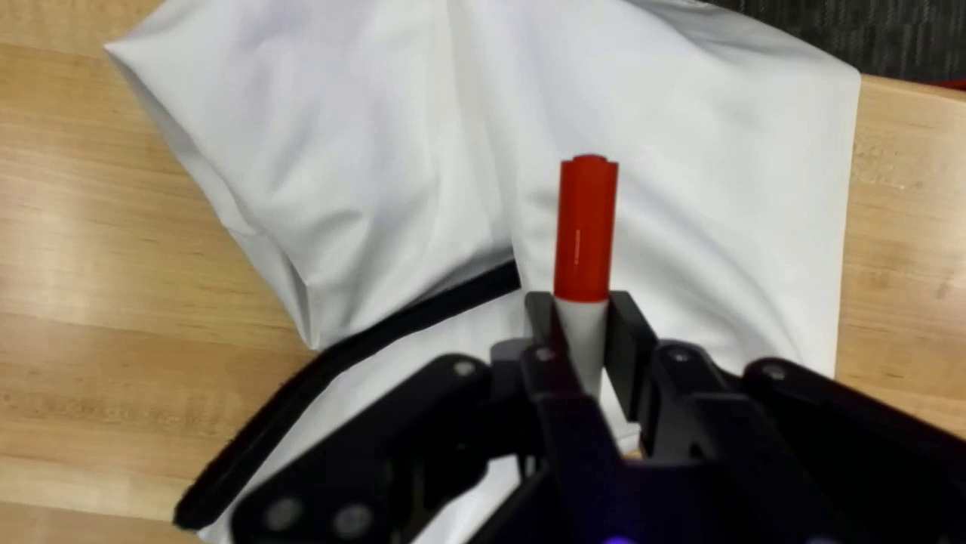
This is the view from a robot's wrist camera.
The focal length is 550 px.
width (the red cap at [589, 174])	0.016 meters.
